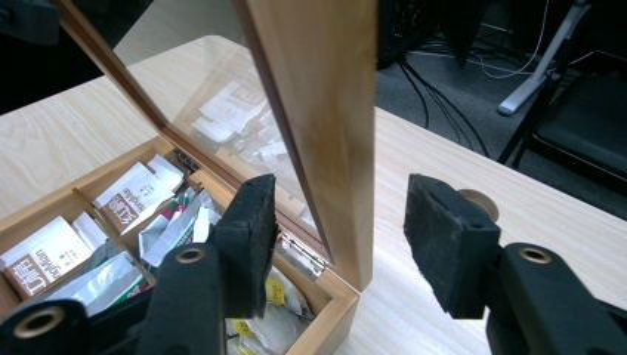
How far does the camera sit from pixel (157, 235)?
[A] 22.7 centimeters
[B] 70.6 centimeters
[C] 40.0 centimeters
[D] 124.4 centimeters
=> A
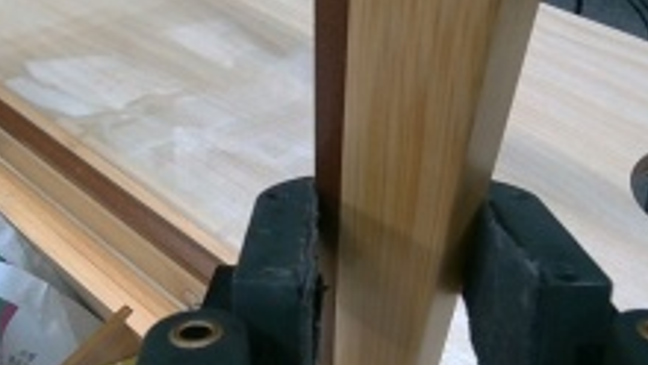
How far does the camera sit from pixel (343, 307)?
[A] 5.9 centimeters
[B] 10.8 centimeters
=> B
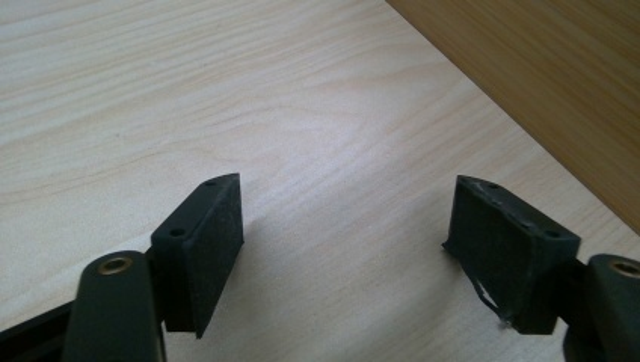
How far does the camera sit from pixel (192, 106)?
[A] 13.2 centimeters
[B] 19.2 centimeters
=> A
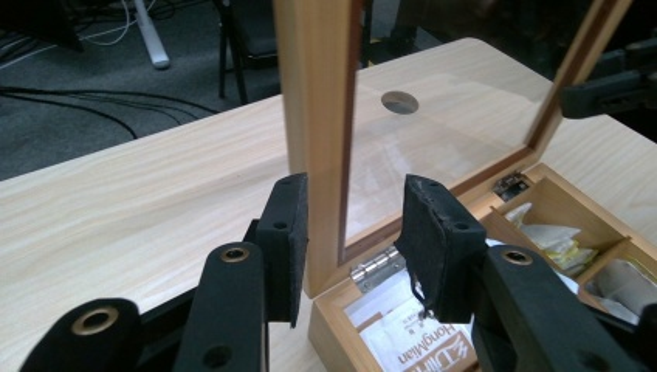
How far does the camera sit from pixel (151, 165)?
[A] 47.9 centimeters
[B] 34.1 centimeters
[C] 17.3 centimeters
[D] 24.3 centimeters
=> B
